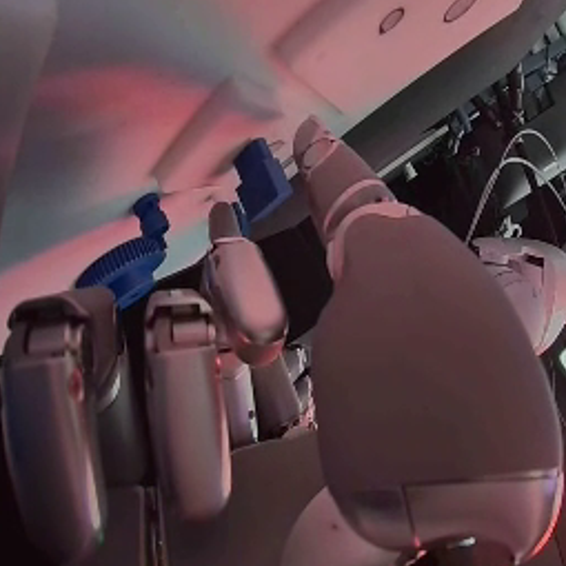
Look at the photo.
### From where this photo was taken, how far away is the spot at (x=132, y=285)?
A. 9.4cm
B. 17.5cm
B

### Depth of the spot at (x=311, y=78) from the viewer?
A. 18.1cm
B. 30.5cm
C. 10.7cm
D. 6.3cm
C

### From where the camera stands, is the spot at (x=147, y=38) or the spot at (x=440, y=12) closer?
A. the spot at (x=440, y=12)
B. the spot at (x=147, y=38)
B

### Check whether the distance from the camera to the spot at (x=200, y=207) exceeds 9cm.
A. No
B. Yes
B

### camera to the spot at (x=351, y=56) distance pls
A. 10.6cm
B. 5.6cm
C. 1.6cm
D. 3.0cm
A

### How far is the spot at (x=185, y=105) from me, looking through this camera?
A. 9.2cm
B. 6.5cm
A

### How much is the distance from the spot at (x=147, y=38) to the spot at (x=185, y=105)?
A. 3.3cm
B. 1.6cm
A

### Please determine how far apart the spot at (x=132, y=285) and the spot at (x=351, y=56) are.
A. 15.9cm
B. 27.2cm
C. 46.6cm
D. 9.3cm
A

